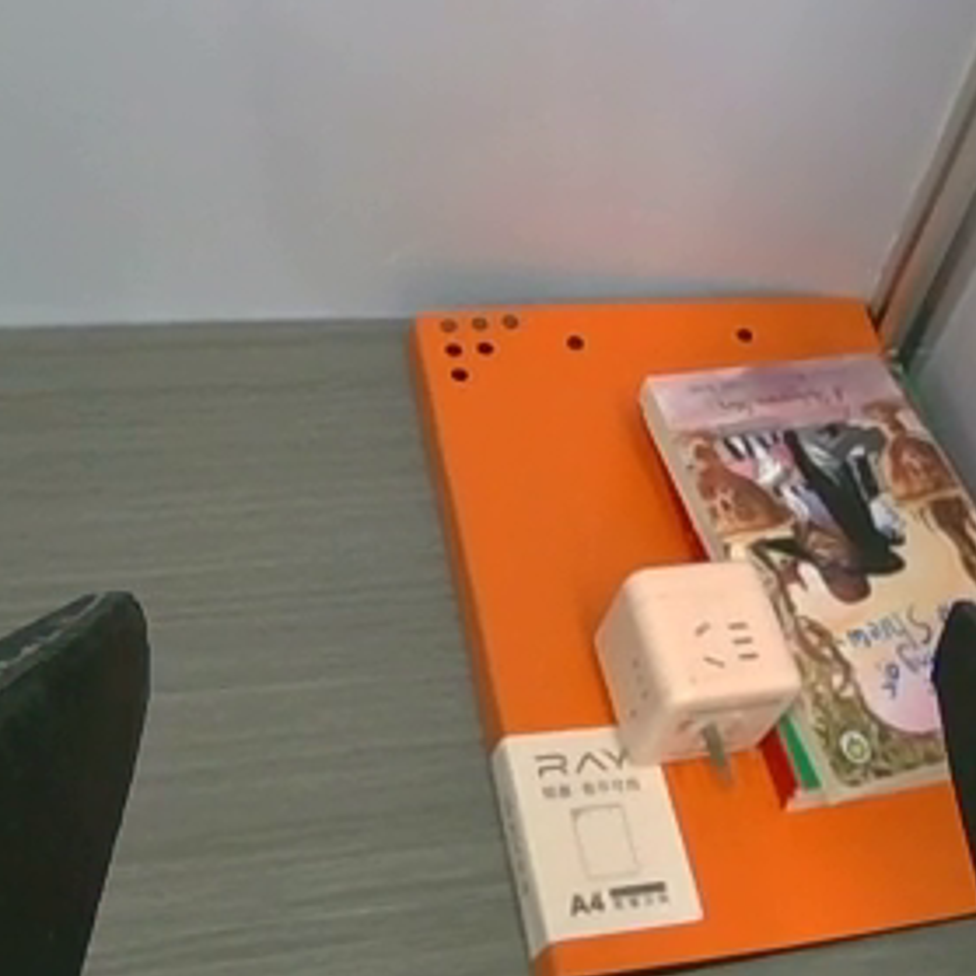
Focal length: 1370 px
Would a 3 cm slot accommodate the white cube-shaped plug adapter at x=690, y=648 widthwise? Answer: No
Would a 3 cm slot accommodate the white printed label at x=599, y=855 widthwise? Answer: No
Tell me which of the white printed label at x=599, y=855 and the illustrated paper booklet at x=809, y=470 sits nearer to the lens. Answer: That's the white printed label.
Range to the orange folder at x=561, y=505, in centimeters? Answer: I'd estimate 59.3 cm.
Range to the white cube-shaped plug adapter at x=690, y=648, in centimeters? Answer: I'd estimate 49.8 cm.
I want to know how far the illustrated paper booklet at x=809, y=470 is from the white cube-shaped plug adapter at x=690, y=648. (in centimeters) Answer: Around 13.2 cm.
